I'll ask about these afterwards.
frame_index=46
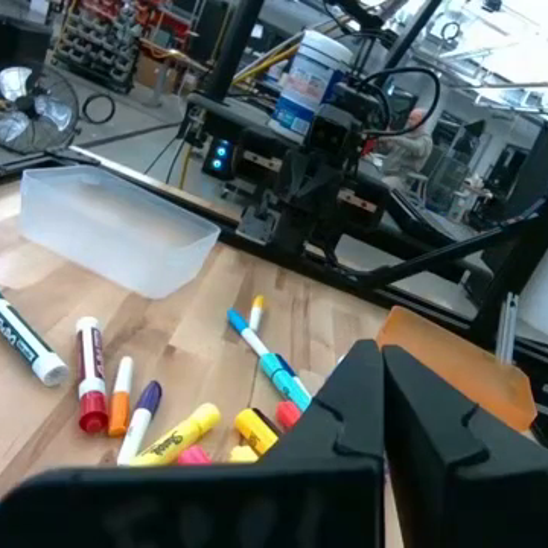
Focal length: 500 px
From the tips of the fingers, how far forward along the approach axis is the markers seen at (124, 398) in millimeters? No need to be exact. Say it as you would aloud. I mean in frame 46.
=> Two hundred eighteen millimetres
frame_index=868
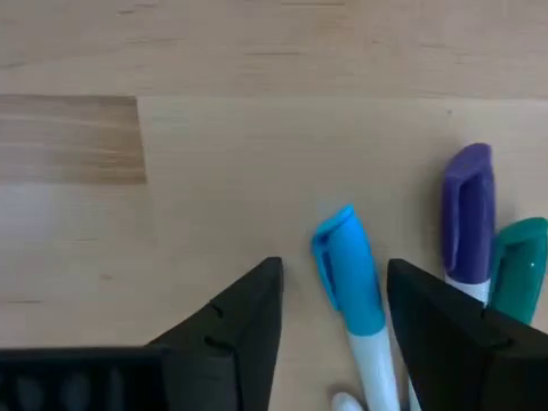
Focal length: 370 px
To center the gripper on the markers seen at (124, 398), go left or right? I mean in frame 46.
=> Left
